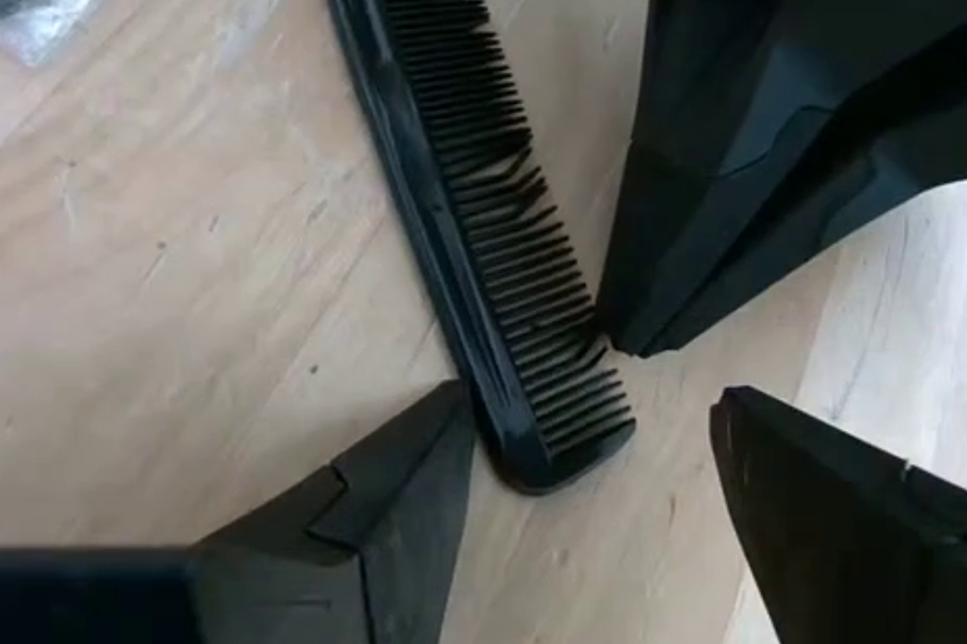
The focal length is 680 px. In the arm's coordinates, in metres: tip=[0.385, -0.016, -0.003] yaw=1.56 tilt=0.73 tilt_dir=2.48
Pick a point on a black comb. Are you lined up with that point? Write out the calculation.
Black comb: pixel (457, 144)
Going straight down, the gripper lands at: (573, 410)
Gap right in the picture: about -0.021 m
Gap up in the picture: about 0.043 m
Picture right, in the arm's axes = (cos(yaw), sin(yaw)) = (cos(1.56), sin(1.56)) = (0.011, 1.000)
Picture up, in the arm's axes = (-sin(yaw), cos(yaw)) = (-1.000, 0.011)
Move = gap right * picture right + gap up * picture up = -0.021 * (0.011, 1.000) + 0.043 * (-1.000, 0.011) = (-0.043, -0.021) m
New position = tip + move = (0.385, -0.016) + (-0.043, -0.021) = (0.342, -0.037) m
Distance to move = sqrt((-0.043)^2 + (-0.021)^2) = 0.048 m
Lined up (within 0.02 m)? 0.048 >= 0.02, so no
